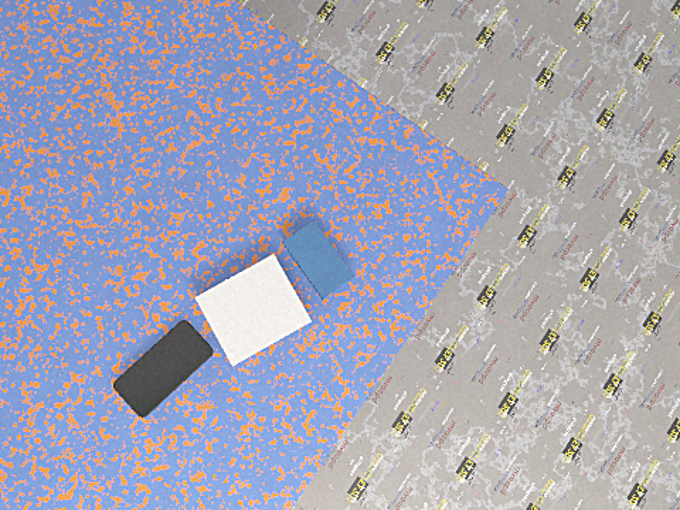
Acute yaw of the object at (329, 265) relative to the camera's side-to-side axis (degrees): 54
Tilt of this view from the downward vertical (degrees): 9
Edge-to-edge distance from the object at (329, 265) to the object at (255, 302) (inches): 0.8
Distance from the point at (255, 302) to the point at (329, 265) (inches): 4.9
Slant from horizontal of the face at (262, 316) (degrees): 0
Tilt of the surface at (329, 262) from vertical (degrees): 90
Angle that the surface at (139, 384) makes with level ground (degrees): 0
